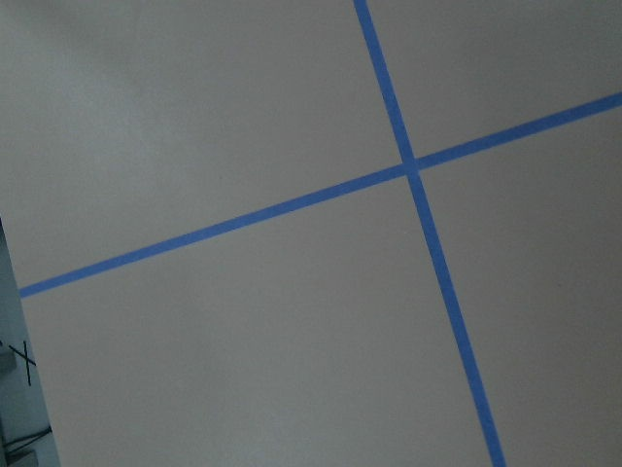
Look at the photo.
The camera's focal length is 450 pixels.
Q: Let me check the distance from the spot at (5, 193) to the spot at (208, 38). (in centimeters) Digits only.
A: 25.6
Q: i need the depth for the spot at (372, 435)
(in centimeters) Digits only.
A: 36.7
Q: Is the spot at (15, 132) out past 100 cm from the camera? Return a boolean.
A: false
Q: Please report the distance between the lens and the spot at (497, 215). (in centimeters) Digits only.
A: 34.6
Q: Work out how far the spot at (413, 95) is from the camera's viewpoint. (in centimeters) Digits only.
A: 36.1
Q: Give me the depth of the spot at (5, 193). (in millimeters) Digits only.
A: 449
